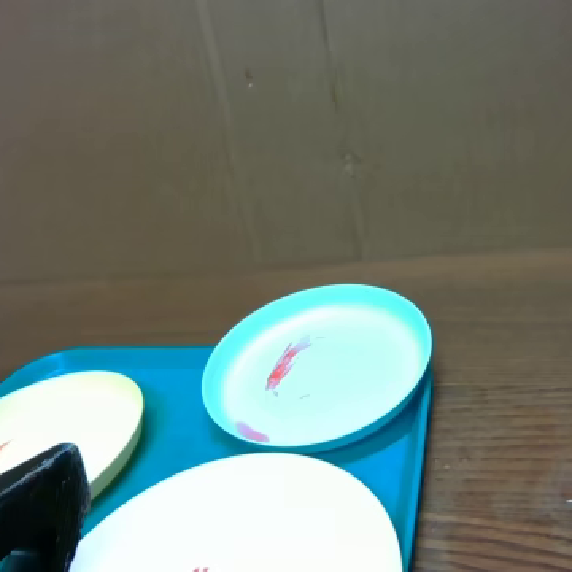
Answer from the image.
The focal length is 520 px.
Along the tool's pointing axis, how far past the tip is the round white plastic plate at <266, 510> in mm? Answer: 151
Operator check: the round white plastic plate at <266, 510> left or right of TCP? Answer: left
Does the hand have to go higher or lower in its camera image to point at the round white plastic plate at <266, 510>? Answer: down
